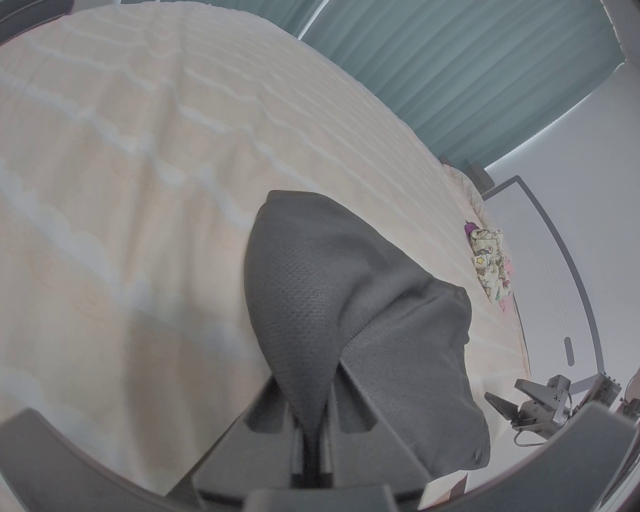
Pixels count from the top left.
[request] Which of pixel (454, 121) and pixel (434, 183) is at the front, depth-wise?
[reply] Pixel (434, 183)
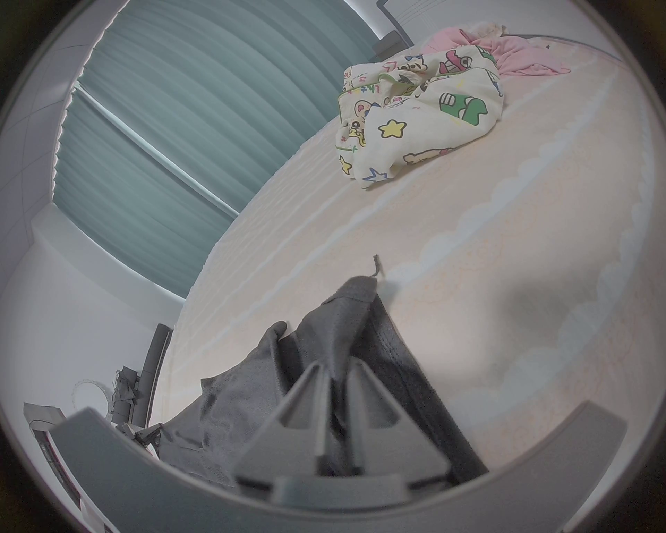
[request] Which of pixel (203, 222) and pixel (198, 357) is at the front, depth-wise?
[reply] Pixel (198, 357)
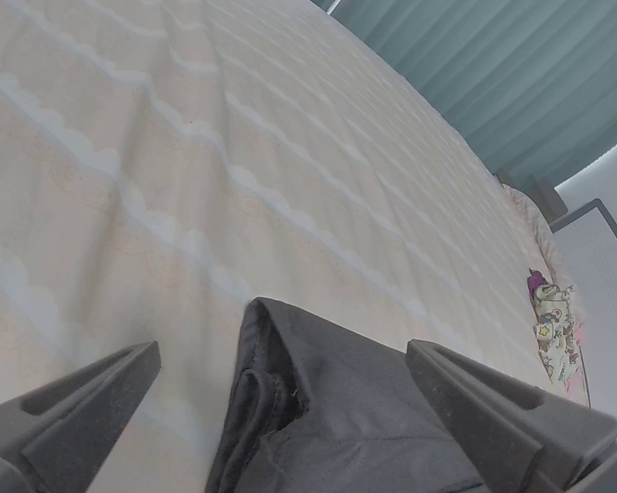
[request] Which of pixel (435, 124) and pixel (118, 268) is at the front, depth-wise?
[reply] Pixel (118, 268)
